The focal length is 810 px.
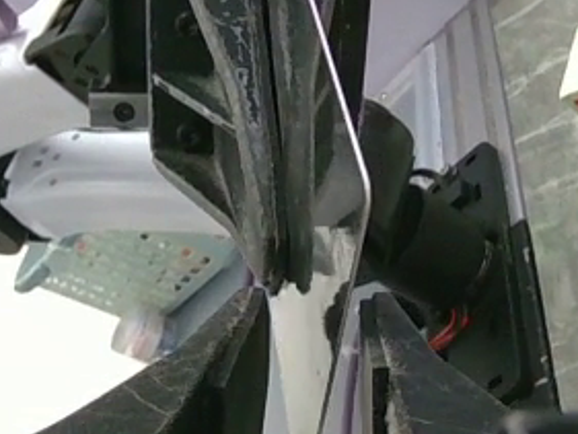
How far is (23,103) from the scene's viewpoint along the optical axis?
42.0cm

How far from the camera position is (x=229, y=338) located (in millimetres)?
113

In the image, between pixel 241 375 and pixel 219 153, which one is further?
pixel 219 153

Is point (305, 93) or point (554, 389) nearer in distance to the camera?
point (305, 93)

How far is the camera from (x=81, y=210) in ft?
1.58

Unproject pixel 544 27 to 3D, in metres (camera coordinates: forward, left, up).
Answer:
(0.572, -0.185, 0.137)

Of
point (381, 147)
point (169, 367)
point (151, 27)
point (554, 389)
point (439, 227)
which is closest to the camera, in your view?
point (169, 367)

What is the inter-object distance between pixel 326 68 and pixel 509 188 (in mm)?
362

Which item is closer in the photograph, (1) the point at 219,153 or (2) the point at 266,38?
(2) the point at 266,38

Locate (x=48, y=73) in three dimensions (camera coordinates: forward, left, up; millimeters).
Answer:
(390, 114, 68)

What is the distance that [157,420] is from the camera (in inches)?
3.34

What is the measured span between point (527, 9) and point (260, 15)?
18.88 inches

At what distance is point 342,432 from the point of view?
535 millimetres

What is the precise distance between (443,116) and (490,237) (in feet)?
0.59

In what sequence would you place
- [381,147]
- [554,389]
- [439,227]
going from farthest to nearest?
[439,227] > [381,147] > [554,389]

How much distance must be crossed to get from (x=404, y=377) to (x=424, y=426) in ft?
0.05

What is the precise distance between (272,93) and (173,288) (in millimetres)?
759

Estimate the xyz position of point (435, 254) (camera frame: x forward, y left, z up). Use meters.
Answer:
(0.466, -0.085, -0.021)

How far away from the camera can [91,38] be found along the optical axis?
13.97 inches

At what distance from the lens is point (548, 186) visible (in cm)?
48.2

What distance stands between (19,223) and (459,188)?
0.28 meters

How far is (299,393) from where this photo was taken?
17.1 centimetres

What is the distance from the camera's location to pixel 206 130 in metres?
0.22
